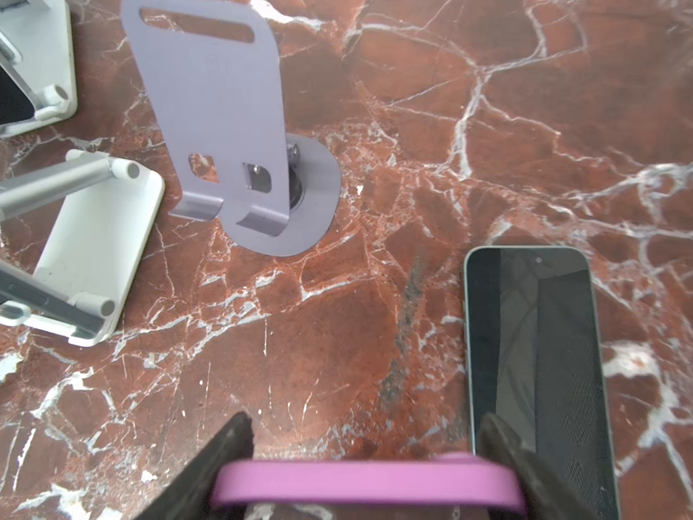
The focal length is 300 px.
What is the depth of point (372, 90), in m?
0.218
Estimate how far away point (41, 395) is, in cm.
18.7
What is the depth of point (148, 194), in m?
0.203
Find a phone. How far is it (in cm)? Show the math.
Pixel: (530, 323)
Edge pixels: (469, 391), (602, 376)
Size in the image = √((602 − 469)² + (391 − 376)²) = 134 px
Real size ≈ 7.4 cm
Depth = focal length × real size ÷ size in the image = 300 × 7.4 ÷ 134 = 16.6 cm
